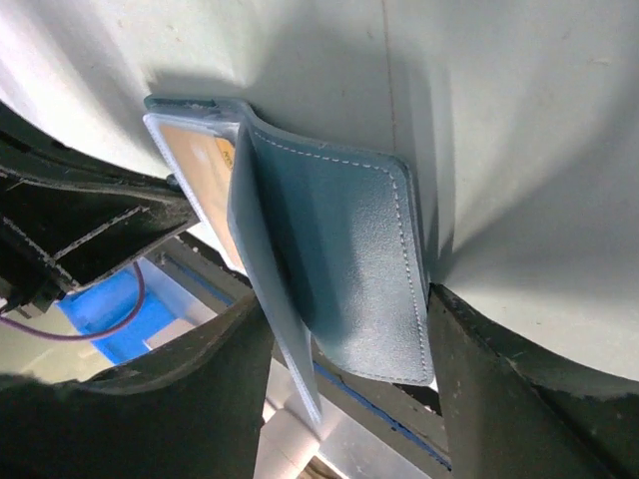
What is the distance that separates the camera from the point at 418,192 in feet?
0.401

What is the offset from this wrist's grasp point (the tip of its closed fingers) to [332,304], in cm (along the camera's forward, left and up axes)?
(1.4, 0.6, -0.7)

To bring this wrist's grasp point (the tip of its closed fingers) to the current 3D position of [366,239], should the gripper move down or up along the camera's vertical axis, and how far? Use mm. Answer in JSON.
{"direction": "up", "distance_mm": 18}

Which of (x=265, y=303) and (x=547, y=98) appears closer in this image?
(x=547, y=98)

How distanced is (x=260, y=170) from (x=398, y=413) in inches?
7.51

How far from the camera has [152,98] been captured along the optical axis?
0.671 ft

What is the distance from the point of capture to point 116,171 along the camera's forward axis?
233mm

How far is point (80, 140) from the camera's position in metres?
0.369

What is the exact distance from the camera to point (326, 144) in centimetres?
12.9

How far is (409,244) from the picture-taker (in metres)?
0.127

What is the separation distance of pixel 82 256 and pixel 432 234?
0.194m

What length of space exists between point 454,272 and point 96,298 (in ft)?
2.384

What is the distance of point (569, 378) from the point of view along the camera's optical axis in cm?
6.6

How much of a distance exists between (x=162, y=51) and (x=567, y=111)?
153 mm

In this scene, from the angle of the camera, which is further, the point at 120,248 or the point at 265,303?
the point at 120,248

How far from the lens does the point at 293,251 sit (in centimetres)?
15.8

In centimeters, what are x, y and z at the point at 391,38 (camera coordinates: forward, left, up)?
(9.5, -1.6, 4.5)

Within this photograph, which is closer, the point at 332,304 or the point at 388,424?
the point at 332,304

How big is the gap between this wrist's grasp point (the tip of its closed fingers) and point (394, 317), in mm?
19

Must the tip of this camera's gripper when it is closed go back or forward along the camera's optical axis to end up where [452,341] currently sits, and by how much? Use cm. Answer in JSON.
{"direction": "back", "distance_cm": 5.1}

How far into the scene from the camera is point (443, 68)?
9.1 centimetres

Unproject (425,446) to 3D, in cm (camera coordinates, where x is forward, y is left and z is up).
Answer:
(26.7, -6.8, -13.2)

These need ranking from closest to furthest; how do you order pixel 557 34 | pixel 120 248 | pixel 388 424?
1. pixel 557 34
2. pixel 120 248
3. pixel 388 424

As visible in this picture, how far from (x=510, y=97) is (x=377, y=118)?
0.038 meters

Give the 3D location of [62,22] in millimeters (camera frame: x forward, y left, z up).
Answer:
(225, 129, 109)

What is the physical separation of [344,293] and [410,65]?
0.084 m

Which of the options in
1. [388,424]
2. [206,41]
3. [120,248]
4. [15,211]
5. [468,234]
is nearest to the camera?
[468,234]
